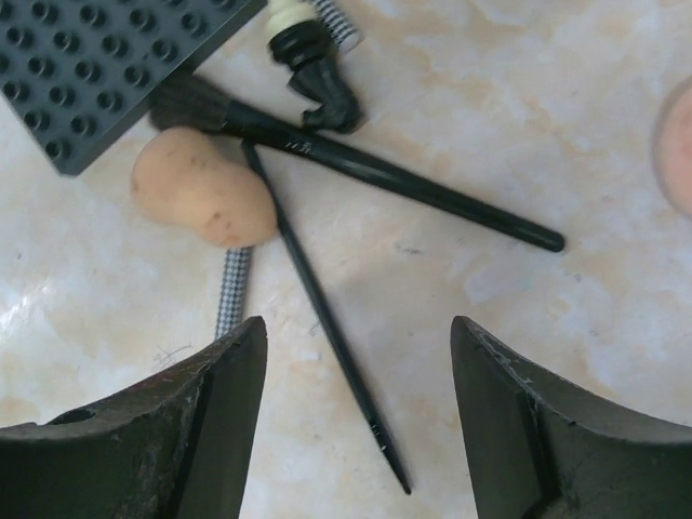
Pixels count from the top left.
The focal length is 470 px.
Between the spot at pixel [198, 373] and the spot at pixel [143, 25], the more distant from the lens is the spot at pixel [143, 25].
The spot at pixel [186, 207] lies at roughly 17.2 centimeters from the camera.
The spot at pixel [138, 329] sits 21.6 centimeters from the camera.
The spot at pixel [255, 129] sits 19.2 centimeters from the camera.
